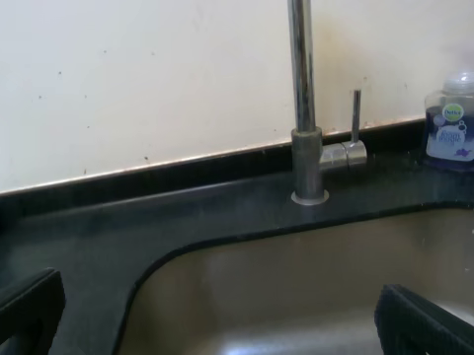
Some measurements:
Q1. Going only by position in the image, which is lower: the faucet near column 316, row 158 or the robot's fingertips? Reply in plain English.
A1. In the image, the robot's fingertips appear lower than the faucet near column 316, row 158.

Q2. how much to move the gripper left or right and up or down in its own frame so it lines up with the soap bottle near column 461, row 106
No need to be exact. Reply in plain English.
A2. The alignment correction needed for the soap bottle near column 461, row 106 in gripper coordinates is 290 millimetres to the right and 33 millimetres down.

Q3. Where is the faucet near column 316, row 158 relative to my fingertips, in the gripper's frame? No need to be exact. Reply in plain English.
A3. In the end effector's own frame, reaching the faucet near column 316, row 158 takes a move of 111 millimetres to the right, 87 millimetres down and 285 millimetres forward.

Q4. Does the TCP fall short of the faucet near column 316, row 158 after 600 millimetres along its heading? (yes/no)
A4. no

